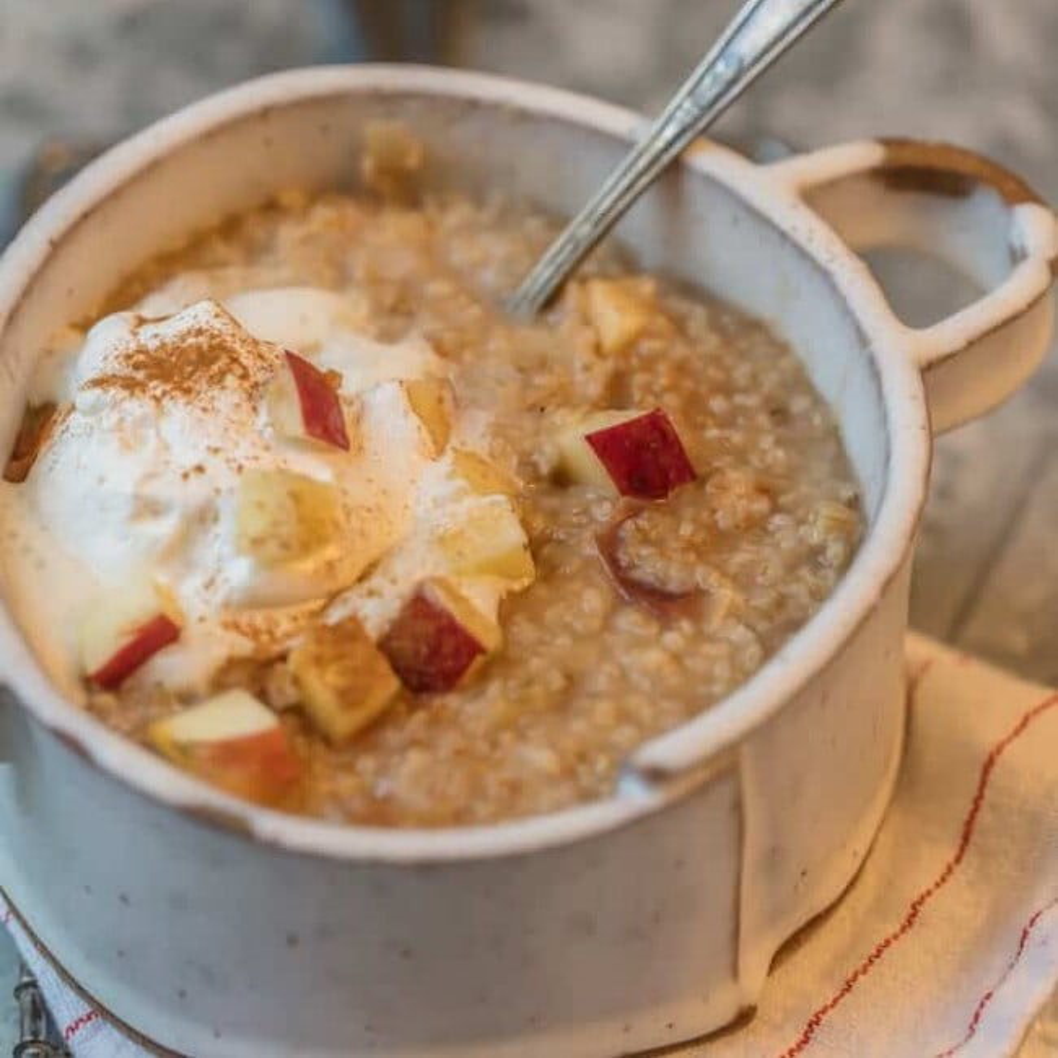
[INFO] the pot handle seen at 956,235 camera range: 15.6 inches.
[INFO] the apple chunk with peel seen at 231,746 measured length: 0.7 inches.
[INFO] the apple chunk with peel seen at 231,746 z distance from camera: 13.0 inches.
